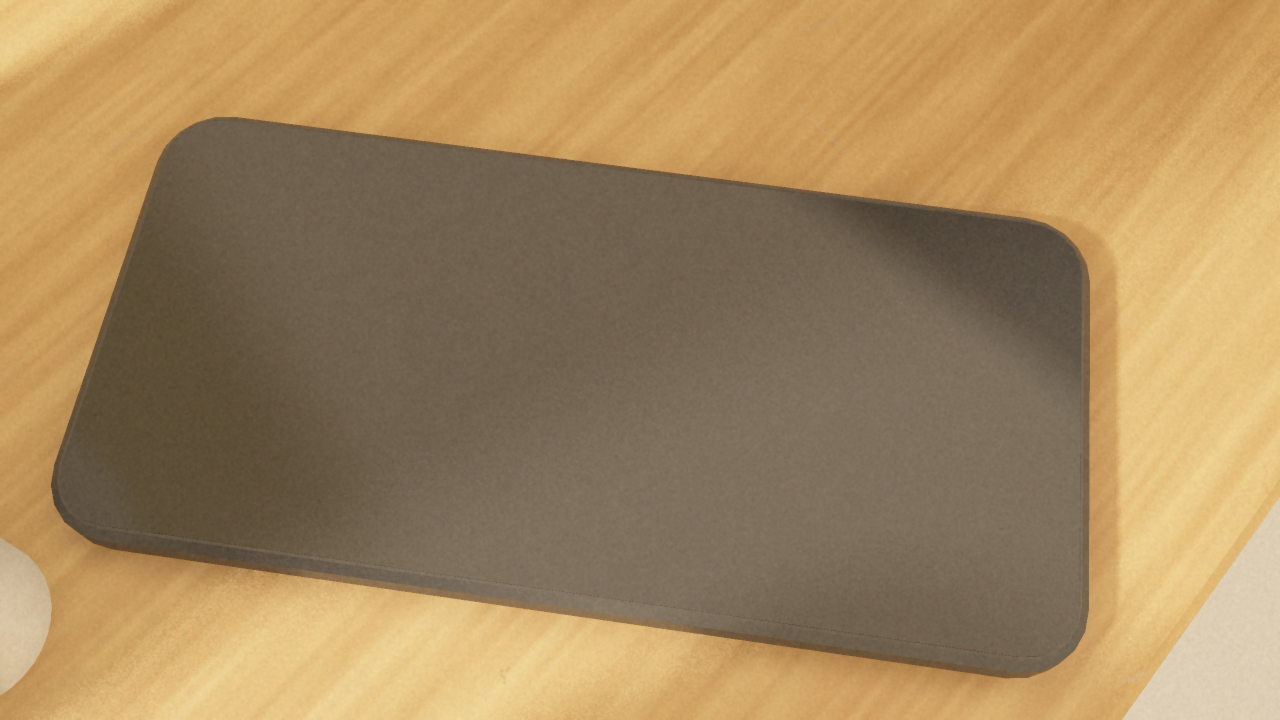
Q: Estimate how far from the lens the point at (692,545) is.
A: Around 198 millimeters.
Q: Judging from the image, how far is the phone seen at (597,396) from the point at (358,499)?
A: Around 41 millimeters.
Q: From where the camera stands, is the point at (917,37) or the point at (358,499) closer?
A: The point at (358,499).
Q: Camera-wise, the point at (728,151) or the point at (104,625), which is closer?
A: The point at (104,625).
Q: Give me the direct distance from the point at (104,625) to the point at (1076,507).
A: Around 151 millimeters.
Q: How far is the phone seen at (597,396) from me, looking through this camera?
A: Around 208 millimeters.
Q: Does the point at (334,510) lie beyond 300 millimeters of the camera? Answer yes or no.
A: No.
